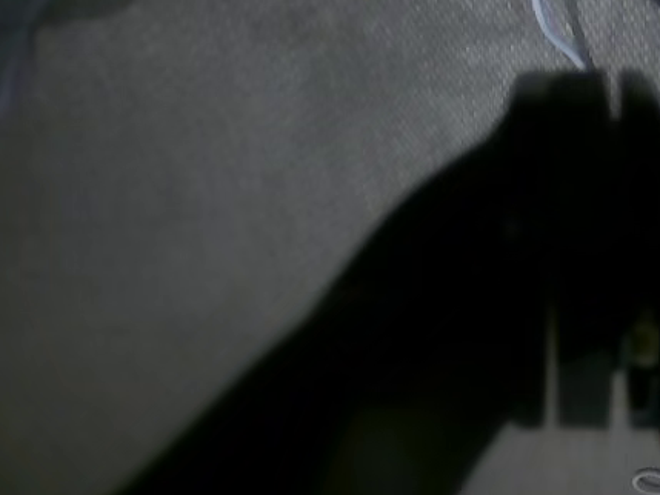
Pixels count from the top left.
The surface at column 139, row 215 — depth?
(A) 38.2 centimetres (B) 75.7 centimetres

(B)

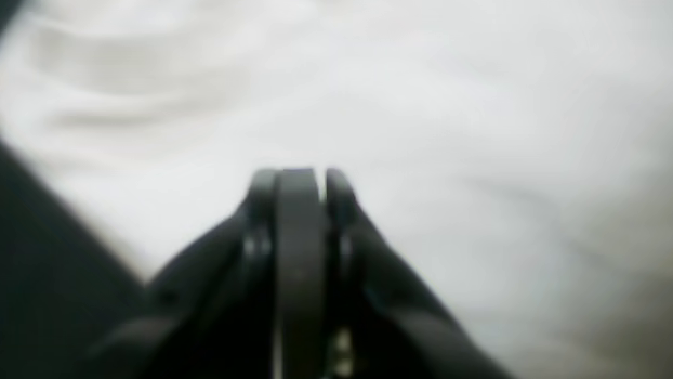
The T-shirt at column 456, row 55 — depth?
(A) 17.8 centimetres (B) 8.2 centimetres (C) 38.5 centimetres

(A)

